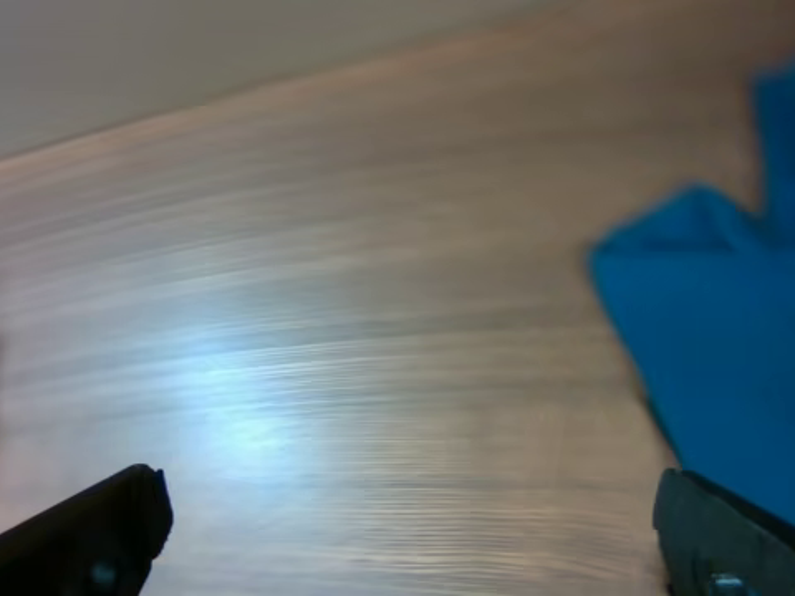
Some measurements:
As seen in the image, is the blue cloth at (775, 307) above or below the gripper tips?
above
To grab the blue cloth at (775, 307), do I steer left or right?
right
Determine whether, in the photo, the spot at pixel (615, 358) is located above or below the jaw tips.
above
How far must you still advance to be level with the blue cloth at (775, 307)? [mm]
202 mm
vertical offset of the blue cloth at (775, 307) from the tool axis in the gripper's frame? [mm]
down: 60 mm
